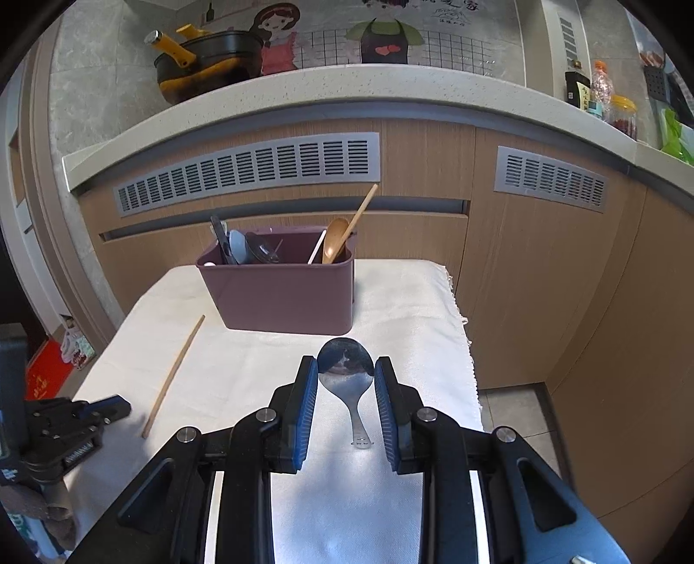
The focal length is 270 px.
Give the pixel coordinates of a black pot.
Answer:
(204, 65)

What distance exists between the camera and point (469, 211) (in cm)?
39.5

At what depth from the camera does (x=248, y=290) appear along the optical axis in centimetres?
29.1

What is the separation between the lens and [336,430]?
0.728 ft

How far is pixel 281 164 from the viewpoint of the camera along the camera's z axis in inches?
15.00

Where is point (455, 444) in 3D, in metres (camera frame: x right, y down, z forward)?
(0.030, 0.041, 0.060)

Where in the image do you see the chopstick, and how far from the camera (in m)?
(171,375), 0.271 m

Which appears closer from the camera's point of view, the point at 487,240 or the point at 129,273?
the point at 487,240

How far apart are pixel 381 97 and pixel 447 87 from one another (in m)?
0.095

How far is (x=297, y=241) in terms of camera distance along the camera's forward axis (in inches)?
12.93

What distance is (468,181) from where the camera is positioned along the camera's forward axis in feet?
1.205

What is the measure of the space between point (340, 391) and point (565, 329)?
699 millimetres

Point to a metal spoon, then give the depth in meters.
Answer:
(345, 369), 0.118 meters

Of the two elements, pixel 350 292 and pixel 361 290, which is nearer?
pixel 350 292

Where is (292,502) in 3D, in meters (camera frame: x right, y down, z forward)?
(-0.043, 0.169, 0.165)

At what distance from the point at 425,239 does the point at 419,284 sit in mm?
97

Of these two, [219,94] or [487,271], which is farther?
[487,271]

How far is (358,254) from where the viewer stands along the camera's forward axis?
0.462 m

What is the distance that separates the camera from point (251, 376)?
276 mm

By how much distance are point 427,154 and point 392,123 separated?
70mm
